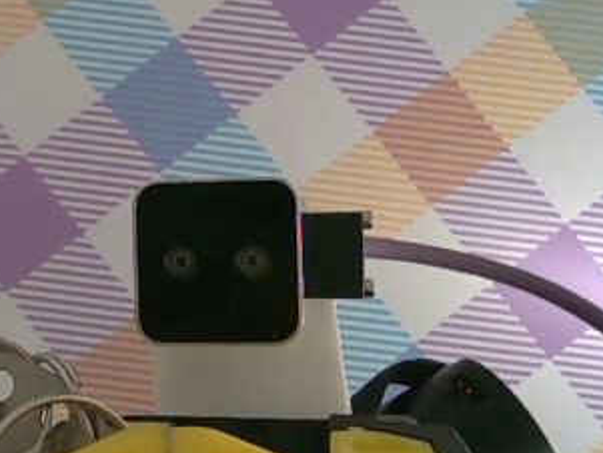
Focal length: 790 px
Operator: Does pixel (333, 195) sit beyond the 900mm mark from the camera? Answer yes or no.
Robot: No
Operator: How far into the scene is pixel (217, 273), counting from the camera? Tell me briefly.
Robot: By my estimate, pixel (217, 273) is 203mm from the camera.
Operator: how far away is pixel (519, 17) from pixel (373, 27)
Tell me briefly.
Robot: From pixel (373, 27) to pixel (519, 17) it is 134mm.
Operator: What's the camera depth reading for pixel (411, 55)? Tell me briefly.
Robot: The range from the camera to pixel (411, 55) is 738mm.
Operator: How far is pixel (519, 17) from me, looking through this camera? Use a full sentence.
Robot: Relative to the camera, pixel (519, 17) sits at a depth of 751mm.
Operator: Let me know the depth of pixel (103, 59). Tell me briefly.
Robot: Pixel (103, 59) sits 693mm from the camera.
